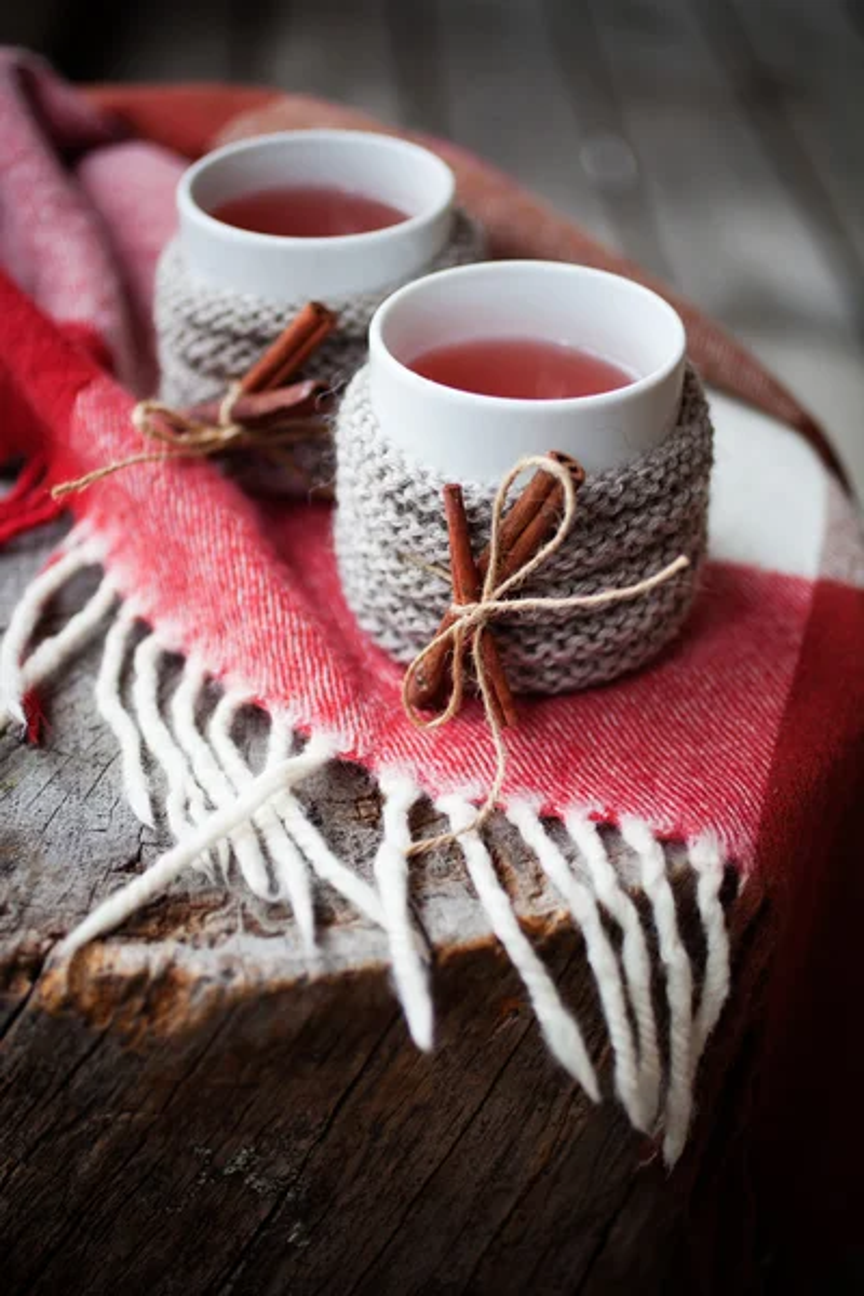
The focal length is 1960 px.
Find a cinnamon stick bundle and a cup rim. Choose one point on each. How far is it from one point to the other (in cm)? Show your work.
Cinnamon stick bundle: pixel (513, 558), depth ≈ 46.8 cm
Cup rim: pixel (521, 400), depth ≈ 46.7 cm
Offset in the image plane ≈ 3.7 cm
Depth offset = 46.8 − 46.7 = 0.1 cm
Straight-line distance = √(offset in the image plane² + depth offset²) = √(3.7² + 0.1²) = 3.7 cm
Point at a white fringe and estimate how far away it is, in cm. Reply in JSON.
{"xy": [672, 983], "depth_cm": 46.0}
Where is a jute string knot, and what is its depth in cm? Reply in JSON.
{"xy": [506, 608], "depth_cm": 46.4}
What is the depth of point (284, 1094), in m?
0.464
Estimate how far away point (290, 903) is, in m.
0.461
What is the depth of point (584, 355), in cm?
51.6
